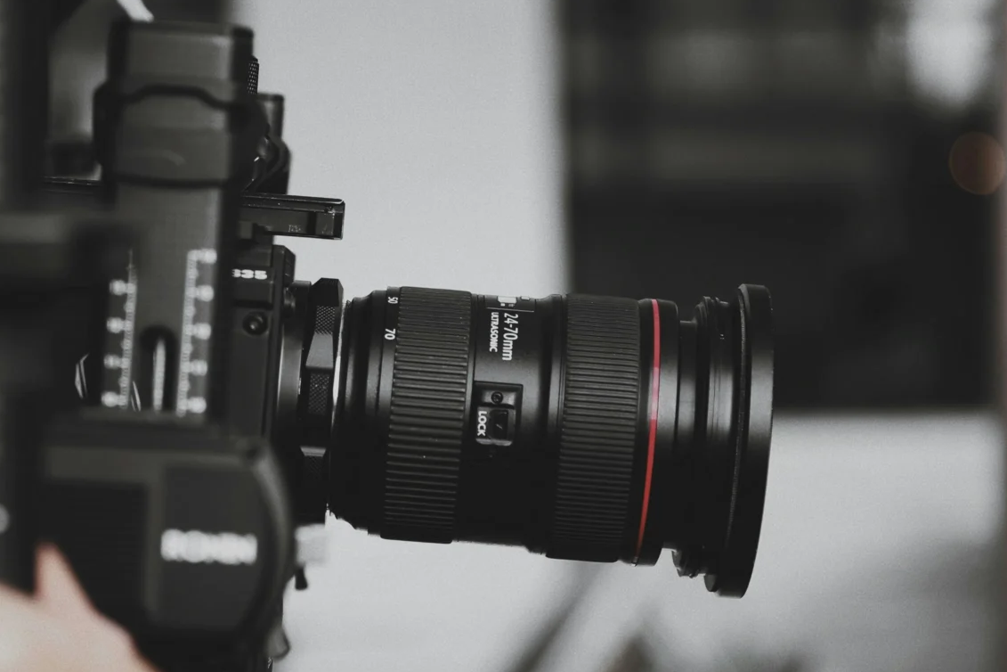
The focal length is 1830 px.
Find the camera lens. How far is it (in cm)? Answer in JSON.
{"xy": [559, 424], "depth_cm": 64.1}
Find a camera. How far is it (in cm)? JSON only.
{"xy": [392, 371], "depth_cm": 63.1}
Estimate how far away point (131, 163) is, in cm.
50.3
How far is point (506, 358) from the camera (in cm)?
64.6
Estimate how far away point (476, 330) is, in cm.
65.3
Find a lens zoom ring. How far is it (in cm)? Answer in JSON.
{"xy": [599, 430], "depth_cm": 63.3}
